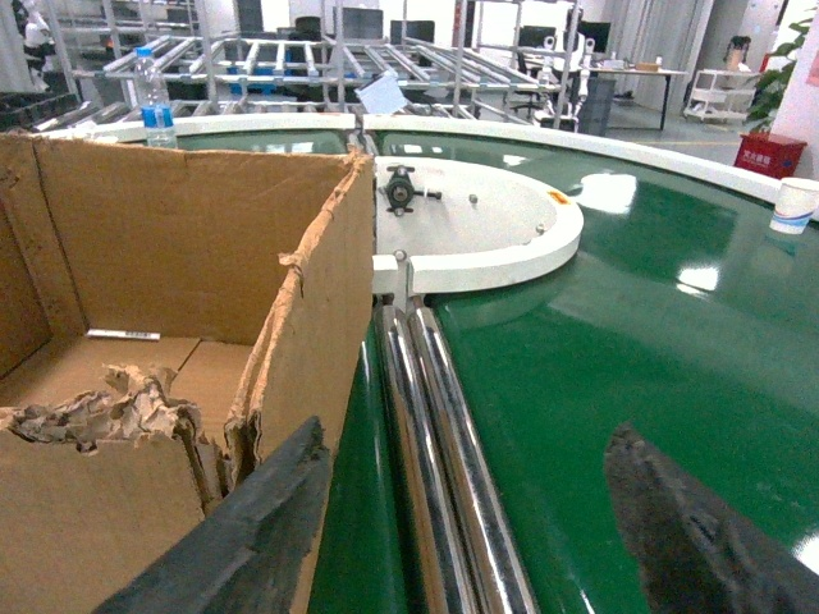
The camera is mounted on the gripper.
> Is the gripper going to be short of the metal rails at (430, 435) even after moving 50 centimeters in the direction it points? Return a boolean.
false
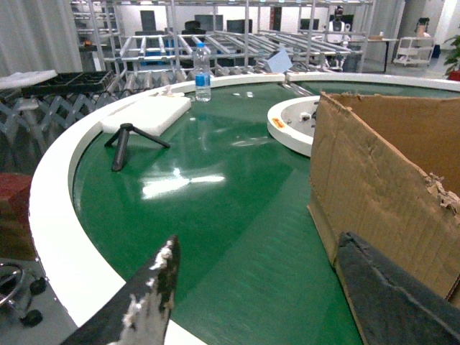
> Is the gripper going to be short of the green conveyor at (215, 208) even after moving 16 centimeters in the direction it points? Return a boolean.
true
